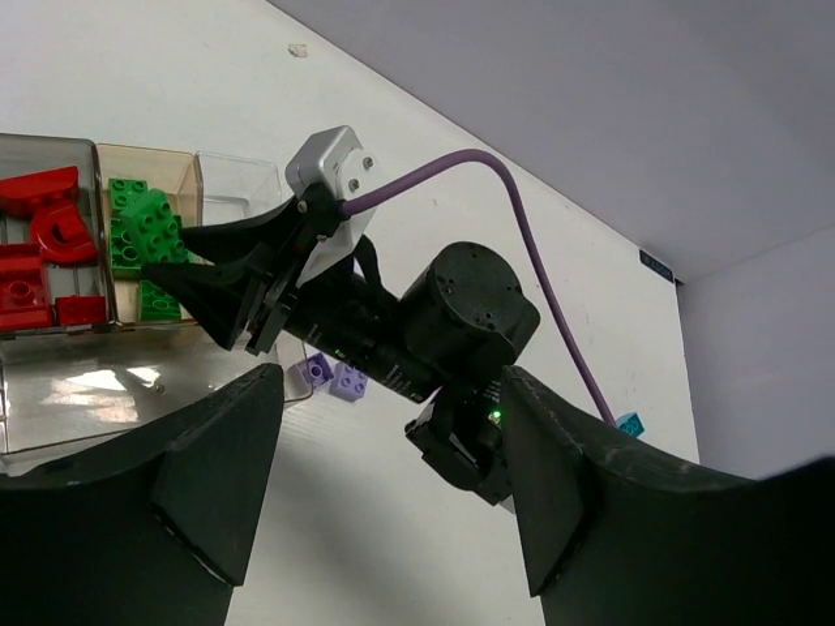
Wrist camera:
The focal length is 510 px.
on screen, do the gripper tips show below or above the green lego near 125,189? Below.
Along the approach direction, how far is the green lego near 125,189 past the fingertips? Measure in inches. 11.7 inches.
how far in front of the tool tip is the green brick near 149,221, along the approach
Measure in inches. 10.1 inches.
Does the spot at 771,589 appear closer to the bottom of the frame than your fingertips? Yes.
